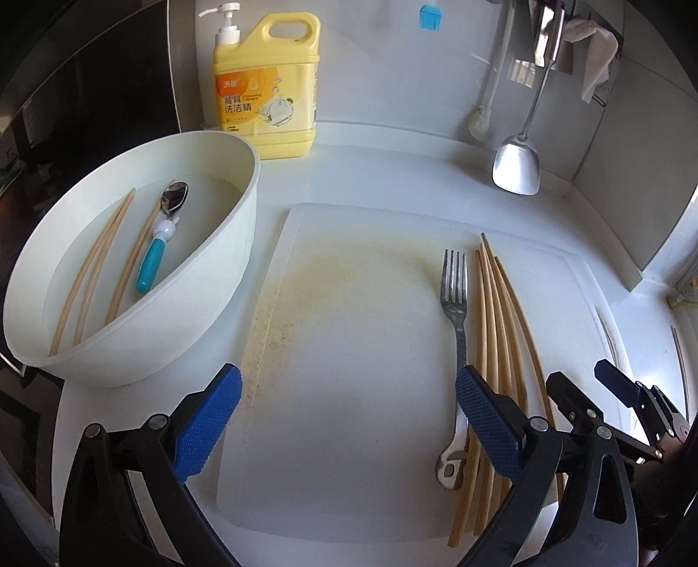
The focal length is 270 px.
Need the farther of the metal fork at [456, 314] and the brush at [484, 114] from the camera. The brush is the more distant one.
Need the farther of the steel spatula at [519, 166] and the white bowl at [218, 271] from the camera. The steel spatula is the more distant one.
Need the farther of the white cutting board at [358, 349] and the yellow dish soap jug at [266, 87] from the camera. The yellow dish soap jug is the more distant one.
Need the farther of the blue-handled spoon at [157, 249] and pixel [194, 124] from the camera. Pixel [194, 124] is the more distant one.
